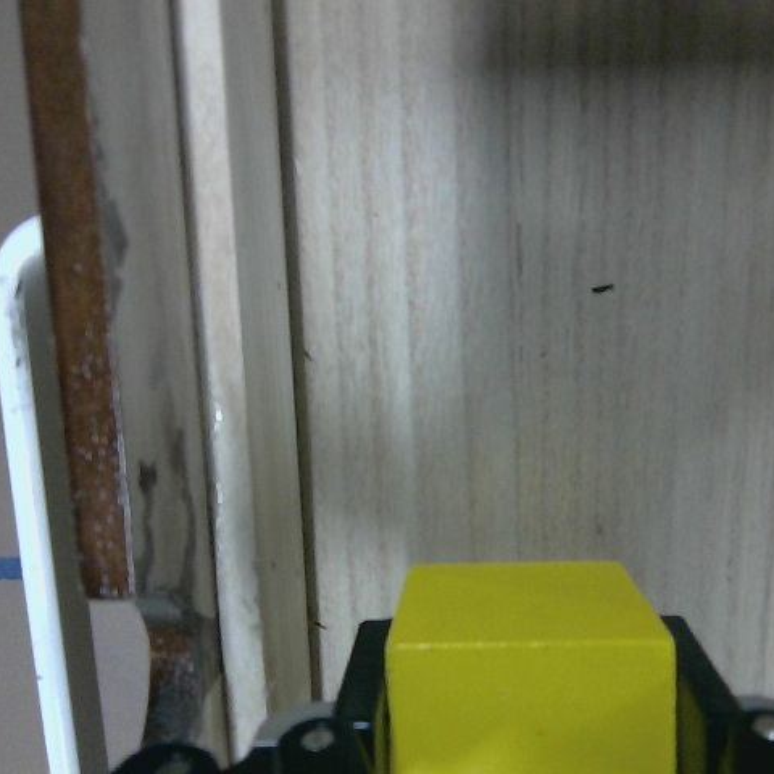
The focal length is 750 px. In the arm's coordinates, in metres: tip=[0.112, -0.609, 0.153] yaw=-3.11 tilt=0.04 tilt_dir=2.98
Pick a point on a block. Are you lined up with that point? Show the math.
Block: at (528, 668)
Going straight down, the gripper lands at: (520, 658)
Offset right in the image: about -0.003 m
Offset up in the image: about 0.015 m
Image right, in the arm's axes = (cos(yaw), sin(yaw)) = (cos(-3.11), sin(-3.11)) = (-1.000, -0.032)
Image up, in the arm's axes = (-sin(yaw), cos(yaw)) = (0.032, -1.000)
Move = offset right * image right + offset up * image up = -0.003 * (-1.000, -0.032) + 0.015 * (0.032, -1.000) = (0.003, -0.015) m
New position = tip + move = (0.112, -0.609) + (0.003, -0.015) = (0.115, -0.624) m
Length of the move = sqrt(0.003^2 + (-0.015)^2) = 0.015 m
Lined up (within 0.02 m)? 0.015 < 0.02, so yes
